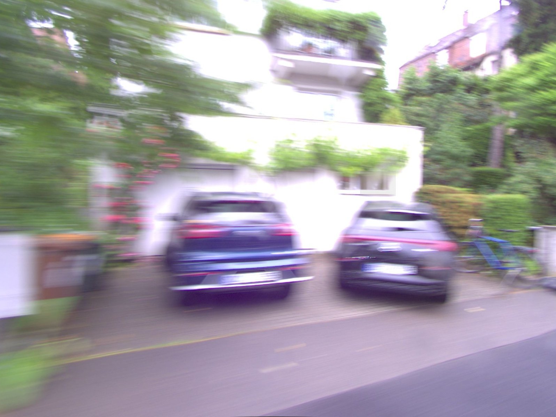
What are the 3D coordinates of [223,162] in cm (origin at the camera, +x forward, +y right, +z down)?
(833, -134, -107)

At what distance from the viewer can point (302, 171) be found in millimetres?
9333

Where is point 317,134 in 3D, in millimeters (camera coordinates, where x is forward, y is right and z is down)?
(8822, 1010, -1828)

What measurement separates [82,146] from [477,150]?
43.6ft

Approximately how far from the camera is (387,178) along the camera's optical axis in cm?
984

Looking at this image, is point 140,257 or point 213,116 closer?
point 213,116

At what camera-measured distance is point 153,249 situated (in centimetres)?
853

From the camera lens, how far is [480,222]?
7403 mm

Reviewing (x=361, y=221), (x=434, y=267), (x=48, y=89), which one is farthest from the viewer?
(x=361, y=221)

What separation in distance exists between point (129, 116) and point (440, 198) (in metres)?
7.70

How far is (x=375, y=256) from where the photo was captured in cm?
470

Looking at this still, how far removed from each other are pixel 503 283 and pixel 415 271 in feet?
10.1

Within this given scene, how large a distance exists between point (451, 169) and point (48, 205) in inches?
451

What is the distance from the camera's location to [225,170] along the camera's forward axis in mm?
8884

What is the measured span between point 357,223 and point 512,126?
7595mm

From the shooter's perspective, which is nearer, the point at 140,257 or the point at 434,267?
the point at 434,267

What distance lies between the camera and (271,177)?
8.91 m

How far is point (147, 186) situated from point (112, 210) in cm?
96

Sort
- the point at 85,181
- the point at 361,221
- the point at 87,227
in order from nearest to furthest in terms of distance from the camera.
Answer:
the point at 361,221
the point at 87,227
the point at 85,181

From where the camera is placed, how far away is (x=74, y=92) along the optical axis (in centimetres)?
254

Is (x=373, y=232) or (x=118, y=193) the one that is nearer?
(x=373, y=232)

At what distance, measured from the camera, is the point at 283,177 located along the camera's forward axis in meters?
9.18

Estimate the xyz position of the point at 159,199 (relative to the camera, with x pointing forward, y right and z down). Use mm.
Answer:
(8523, -2966, -209)
